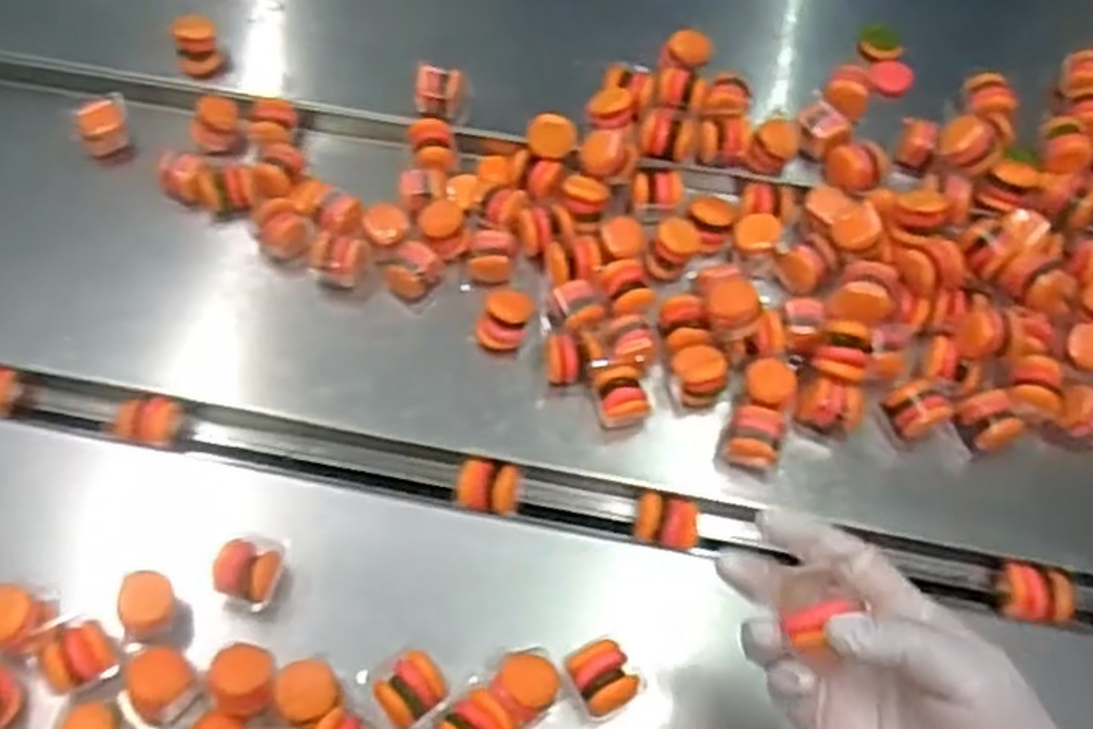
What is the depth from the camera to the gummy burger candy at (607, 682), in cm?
52.3
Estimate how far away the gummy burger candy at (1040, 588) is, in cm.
57.4
